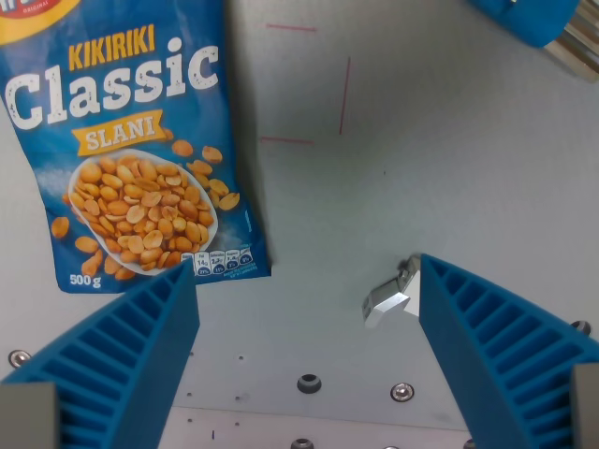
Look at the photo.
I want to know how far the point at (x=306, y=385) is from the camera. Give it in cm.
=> 43.3 cm
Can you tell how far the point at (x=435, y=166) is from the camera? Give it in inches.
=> 14.1 in
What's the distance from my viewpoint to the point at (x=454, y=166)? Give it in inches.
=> 14.1 in
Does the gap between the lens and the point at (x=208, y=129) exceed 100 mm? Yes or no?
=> yes
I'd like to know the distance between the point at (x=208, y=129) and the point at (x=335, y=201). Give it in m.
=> 0.099 m
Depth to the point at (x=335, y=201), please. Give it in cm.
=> 36.8 cm
